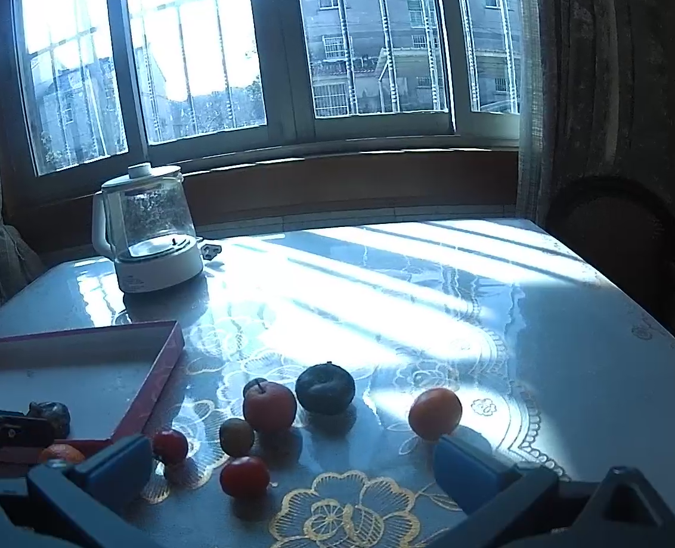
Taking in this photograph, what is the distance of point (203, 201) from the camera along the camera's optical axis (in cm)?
119.7

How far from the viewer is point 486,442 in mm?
281

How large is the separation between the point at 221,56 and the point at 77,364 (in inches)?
43.10

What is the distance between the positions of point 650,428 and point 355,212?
3.232 ft

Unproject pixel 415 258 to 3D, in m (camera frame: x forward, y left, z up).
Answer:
(0.628, -0.112, 0.024)

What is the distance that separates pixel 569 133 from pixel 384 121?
512 mm

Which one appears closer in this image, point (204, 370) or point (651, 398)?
point (651, 398)

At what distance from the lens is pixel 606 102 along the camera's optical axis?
0.97 meters

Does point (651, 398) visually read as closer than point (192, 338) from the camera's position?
Yes

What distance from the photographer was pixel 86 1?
42.93 inches

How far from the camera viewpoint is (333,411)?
12.47 inches

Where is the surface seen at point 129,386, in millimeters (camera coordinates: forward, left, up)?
(375, 196, -103)

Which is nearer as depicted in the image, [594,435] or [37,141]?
[594,435]

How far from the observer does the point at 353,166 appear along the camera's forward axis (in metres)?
1.16

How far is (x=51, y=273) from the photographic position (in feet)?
2.55

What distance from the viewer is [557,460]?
254 millimetres

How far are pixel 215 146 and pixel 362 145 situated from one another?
429 mm
